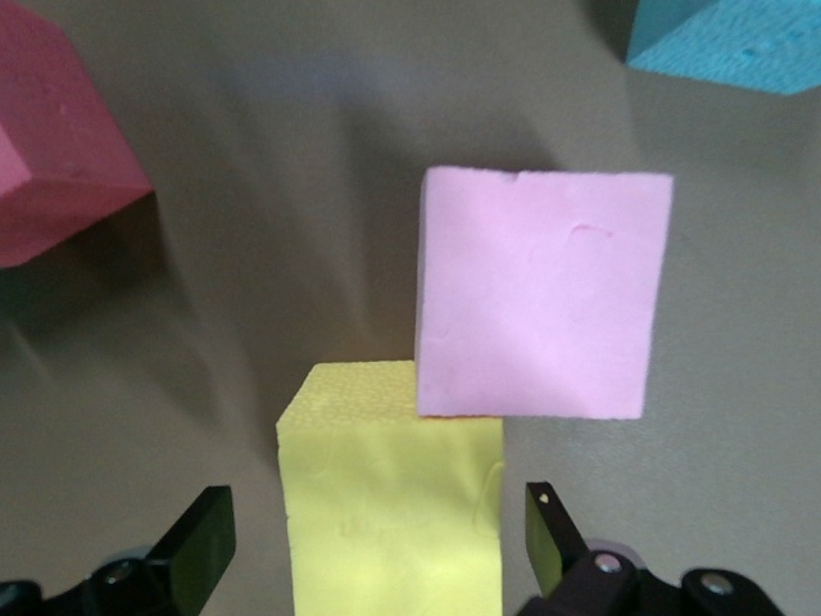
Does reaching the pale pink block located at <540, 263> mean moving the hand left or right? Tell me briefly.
From what I can see, right.
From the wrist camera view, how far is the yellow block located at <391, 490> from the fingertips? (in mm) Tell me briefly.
Around 34 mm to the yellow block located at <391, 490>.
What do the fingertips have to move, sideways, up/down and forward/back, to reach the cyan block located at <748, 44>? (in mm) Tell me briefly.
Estimate: 104 mm right, 136 mm up and 12 mm back.
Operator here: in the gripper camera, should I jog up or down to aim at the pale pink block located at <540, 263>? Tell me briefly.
Needs to go up.
